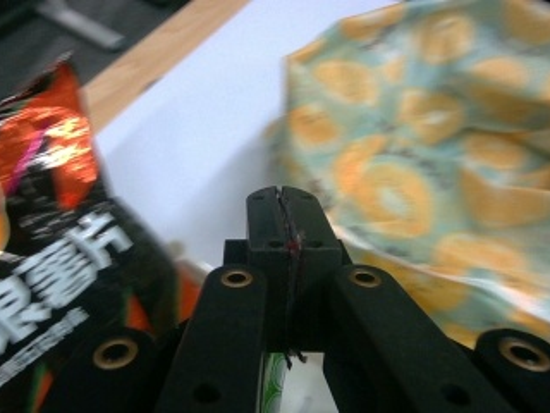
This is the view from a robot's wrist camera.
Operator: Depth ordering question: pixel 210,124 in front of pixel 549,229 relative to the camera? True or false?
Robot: False.
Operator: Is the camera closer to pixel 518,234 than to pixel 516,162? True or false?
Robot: True.
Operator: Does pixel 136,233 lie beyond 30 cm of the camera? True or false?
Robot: False.
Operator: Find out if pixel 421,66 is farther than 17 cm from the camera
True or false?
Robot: True.
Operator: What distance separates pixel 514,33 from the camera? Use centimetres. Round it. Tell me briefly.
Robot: Pixel 514,33 lies at roughly 27 cm from the camera.
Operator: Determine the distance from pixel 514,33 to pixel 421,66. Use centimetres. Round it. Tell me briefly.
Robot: Pixel 421,66 lies at a distance from pixel 514,33 of about 6 cm.
